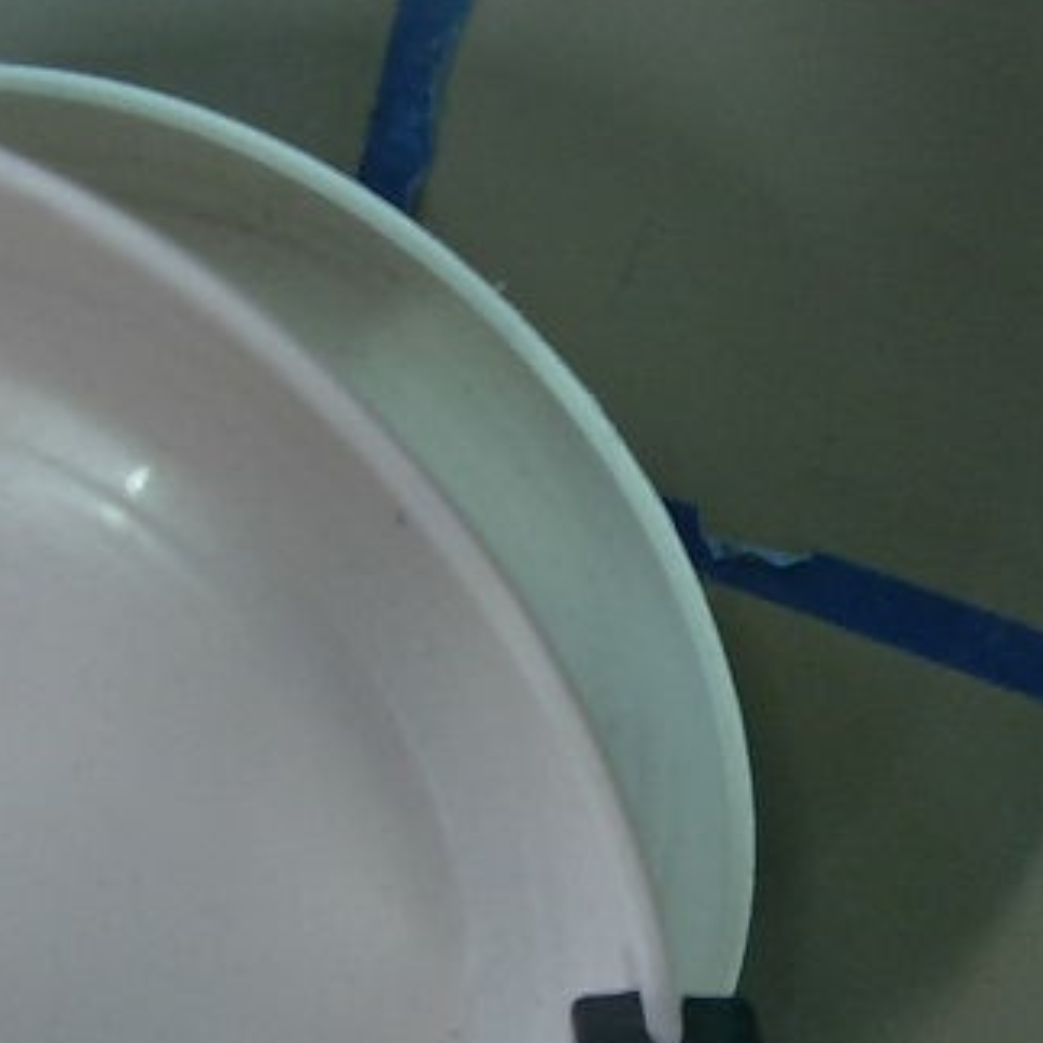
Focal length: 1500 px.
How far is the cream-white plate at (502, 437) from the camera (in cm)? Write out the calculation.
Physical size: about 12.8 cm
Edge pixels: (50, 68), (754, 815)
Size in the image = sqrt((754 - 50)^2 + (815 - 68)^2) = 1026 px
Distance from the camera = focal length * physical size / size in the image = 1500 * 12.8 / 1026 = 18.7 cm
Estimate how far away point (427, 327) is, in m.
0.19
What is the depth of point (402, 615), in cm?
16.3
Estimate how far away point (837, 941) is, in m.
0.23
